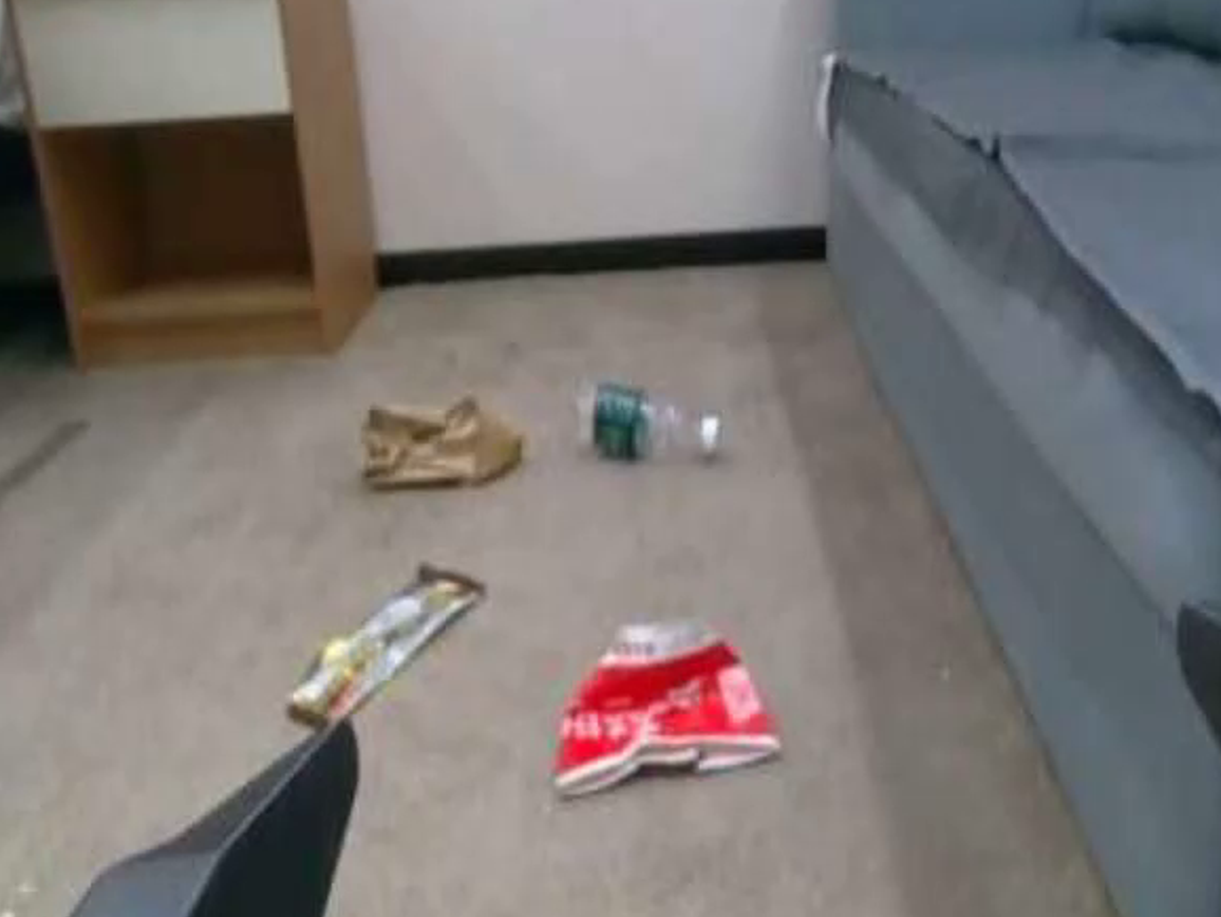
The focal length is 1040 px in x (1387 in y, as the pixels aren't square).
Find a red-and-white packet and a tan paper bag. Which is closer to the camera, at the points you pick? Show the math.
Red-and-white packet: pixel (668, 732), depth ≈ 76.3 cm
Tan paper bag: pixel (440, 442), depth ≈ 116.4 cm
Depths: 76.3 < 116.4
Closer to the camera: red-and-white packet
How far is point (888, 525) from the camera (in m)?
1.04
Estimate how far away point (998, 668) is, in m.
0.84
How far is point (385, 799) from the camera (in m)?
0.74
